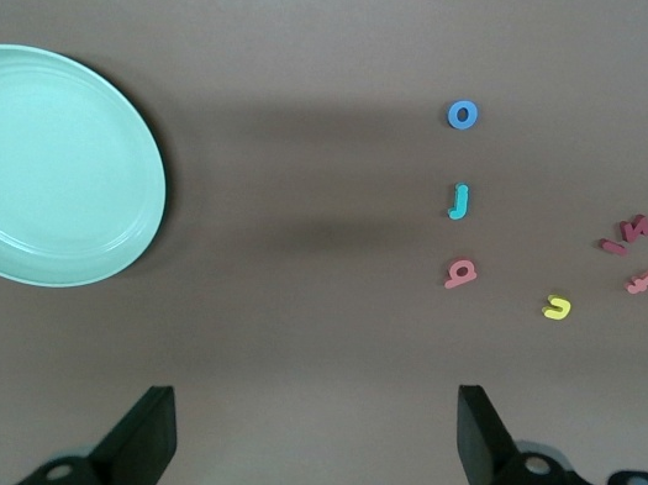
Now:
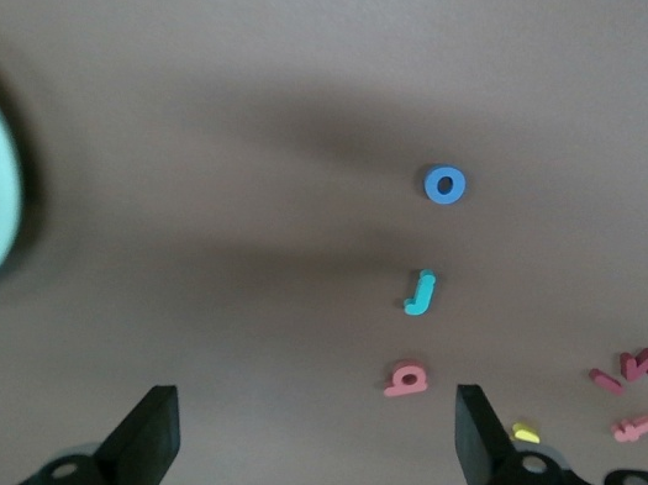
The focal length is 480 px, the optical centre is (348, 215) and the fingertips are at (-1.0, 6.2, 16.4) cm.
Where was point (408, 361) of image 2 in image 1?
[459, 257]
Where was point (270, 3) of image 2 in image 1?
[317, 6]
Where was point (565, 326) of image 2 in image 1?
[572, 208]
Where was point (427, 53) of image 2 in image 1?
[432, 20]
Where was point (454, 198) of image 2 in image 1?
[471, 122]
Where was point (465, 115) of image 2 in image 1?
[468, 59]
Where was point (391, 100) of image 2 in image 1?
[412, 60]
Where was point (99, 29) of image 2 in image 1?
[201, 50]
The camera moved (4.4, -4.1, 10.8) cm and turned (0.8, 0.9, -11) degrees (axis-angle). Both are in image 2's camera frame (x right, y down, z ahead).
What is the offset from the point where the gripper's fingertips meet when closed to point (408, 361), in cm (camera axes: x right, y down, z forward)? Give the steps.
Same point in image 1: (459, 257)
Lens distortion: small
Without the rotation = (459, 257) rotated by (-0.8, -0.9, 11) degrees = (441, 283)
Shift in y = 283 − 361 = -78 px
Pixels from centre = 283 − 215 = 68 px
Depth = (focal length × move down − pixels from centre × move ahead) / shift = (480 × (-4.1) − 68 × 10.8) / (-78) = (-1968 − 734.4) / (-78) = -2702.4 / (-78) = 34.6 cm
Right of the camera = (x − centre x) × depth / focal length = (408 − 348) × 34.6 / 480 = 4.3 cm
Down from the camera = (y − centre y) × depth / focal length = (361 − 215) × 34.6 / 480 = 10.5 cm
Offset = (right, down, depth) − fingertips = (4.3, 10.5, 34.6) − (-1.0, 6.2, 16.4) = (5.3, 4.3, 18.2) cm
Between the fingers? no
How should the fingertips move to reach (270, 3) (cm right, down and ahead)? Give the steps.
Same point in image 1: (317, 6)
Lens distortion: small
Without the rotation = (317, 6) rotated by (-0.8, -0.9, 11) degrees = (349, 11)
Shift in x = 349 − 270 = 79 px
Pixels from centre = 349 − 348 = 1 px
Depth = (focal length × move right − pixels from centre × move ahead) / shift = (480 × 4.4 − 1 × 10.8) / 79 = (2112 − 10.8) / 79 = 2101.2 / 79 = 26.6 cm
Right of the camera ≈ -4.3 cm
Down from the camera ≈ -11.9 cm
Offset = (right, down, depth) − fingertips = (-4.3, -11.9, 26.6) − (-1.0, 6.2, 16.4) = (-3.3, -18.1, 10.2) cm
Between the fingers? no
